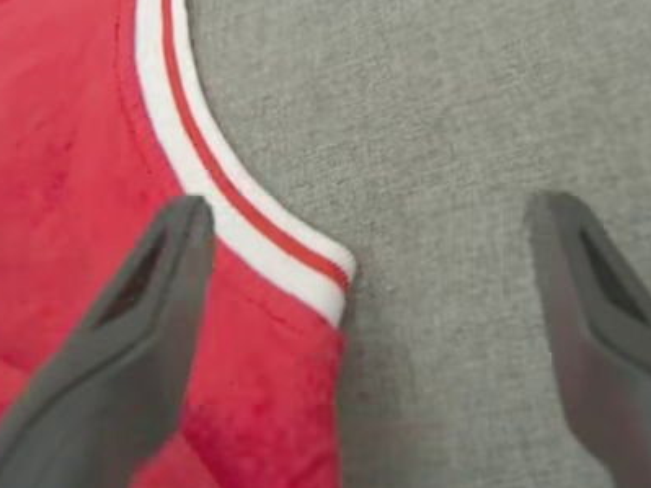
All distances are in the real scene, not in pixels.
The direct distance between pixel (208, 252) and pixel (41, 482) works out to 38 millimeters.
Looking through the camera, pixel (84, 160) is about 208 millimeters away.
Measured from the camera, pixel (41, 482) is 70 millimeters away.
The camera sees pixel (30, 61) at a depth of 233 millimeters.
